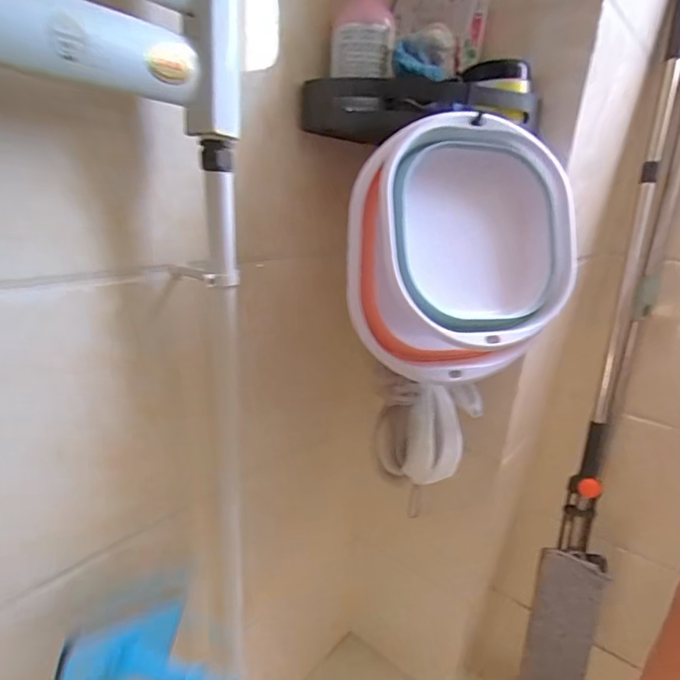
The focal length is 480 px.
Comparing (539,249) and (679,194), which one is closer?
(539,249)

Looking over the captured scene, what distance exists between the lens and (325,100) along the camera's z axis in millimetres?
562

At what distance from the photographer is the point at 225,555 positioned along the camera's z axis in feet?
2.355

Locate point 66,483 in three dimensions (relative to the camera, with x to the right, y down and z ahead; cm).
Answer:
(-26.9, 14.3, 45.6)

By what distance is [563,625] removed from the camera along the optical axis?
2.741 feet

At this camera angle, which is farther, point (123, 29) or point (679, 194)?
point (679, 194)

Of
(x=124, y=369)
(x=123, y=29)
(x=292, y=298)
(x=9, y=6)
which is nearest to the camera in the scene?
(x=9, y=6)

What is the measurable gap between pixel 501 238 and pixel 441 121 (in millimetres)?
144

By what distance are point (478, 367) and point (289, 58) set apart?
1.445 feet

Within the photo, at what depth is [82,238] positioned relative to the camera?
1.405 feet

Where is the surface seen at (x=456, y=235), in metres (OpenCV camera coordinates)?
(0.131, -0.114, 0.546)

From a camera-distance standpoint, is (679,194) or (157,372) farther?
(679,194)

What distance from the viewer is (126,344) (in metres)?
0.480

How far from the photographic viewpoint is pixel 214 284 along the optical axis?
46.6cm

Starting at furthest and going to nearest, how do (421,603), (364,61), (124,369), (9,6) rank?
(421,603), (364,61), (124,369), (9,6)

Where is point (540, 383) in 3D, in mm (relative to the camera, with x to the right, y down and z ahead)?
(317, 73, 750)

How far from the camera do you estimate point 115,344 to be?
0.470m

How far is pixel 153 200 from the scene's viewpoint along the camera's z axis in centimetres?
47.2

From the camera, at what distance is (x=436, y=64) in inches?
22.20

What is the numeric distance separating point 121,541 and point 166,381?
0.189m

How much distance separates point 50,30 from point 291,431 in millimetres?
560

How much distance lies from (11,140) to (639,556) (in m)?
1.248

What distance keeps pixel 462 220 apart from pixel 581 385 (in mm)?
576
